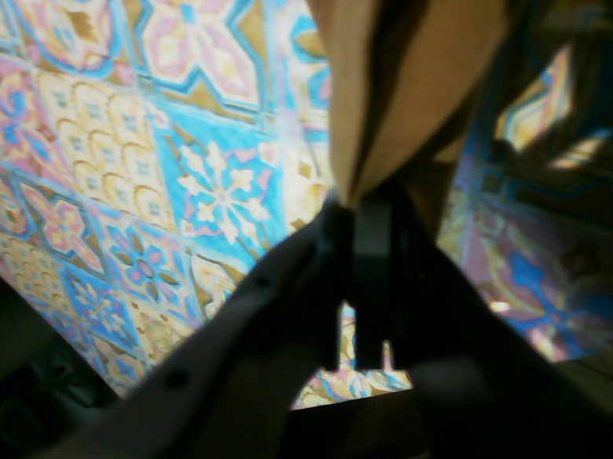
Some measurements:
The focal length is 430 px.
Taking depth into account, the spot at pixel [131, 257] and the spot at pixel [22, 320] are 95.9 in apart.
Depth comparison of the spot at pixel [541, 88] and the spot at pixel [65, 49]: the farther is the spot at pixel [65, 49].
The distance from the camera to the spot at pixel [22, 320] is 93.0 in.
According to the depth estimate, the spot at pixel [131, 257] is 13.6 in from the camera.
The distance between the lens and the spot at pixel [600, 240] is 5.7 in.
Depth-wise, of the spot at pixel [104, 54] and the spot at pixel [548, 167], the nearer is the spot at pixel [548, 167].
